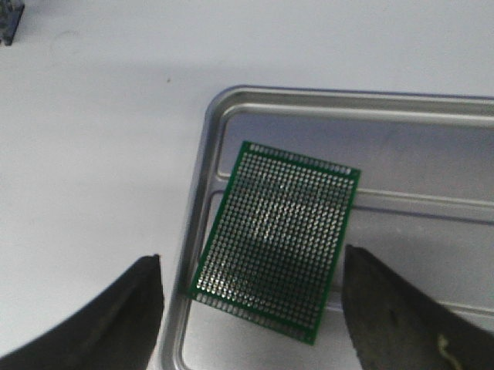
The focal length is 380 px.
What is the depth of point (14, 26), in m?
0.25
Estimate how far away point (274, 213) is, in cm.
18.0
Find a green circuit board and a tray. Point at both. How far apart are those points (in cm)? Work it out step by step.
Green circuit board: pixel (265, 271), depth ~ 17.2 cm
Tray: pixel (421, 148), depth ~ 18.0 cm
Gap in the image plane ~ 9.3 cm
Depth gap = 18.0 - 17.2 = 0.8 cm
Distance = sqrt(gap in the image plane**2 + depth gap**2) = sqrt(9.3**2 + 0.8**2) = 9.3 cm
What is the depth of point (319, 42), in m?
0.21
